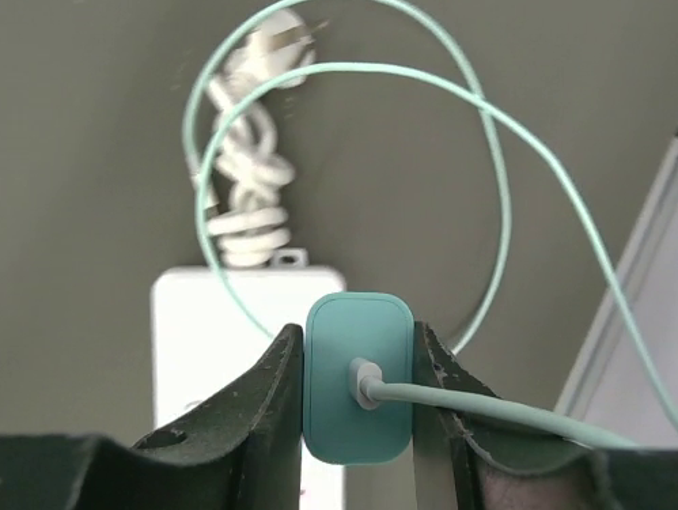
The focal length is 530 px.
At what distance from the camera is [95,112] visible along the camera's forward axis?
235 millimetres

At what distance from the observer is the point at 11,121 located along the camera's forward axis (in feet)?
0.75

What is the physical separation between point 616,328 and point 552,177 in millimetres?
106

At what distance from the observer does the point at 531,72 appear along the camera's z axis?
27.5 centimetres

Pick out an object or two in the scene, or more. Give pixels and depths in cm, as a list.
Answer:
- white power strip (220, 343): 22.3 cm
- teal plug (348, 397): 12.9 cm
- aluminium frame rail (648, 234): 31.6 cm

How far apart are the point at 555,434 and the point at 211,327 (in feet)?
0.56

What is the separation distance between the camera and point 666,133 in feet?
0.96

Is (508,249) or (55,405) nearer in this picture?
(55,405)

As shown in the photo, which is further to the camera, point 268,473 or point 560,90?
point 560,90

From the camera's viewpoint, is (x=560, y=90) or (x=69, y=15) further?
(x=560, y=90)

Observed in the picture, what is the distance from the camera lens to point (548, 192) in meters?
0.28

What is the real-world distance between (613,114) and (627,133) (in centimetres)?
1.4

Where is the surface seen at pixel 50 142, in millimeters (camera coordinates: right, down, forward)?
(-121, -47, 232)

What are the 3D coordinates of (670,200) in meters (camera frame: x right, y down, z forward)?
(0.211, -0.035, 0.323)

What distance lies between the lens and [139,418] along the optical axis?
0.24 meters

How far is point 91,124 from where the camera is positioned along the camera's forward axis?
0.770 ft

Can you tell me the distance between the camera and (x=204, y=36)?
24.2 cm

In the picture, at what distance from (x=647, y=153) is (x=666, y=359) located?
0.12 metres
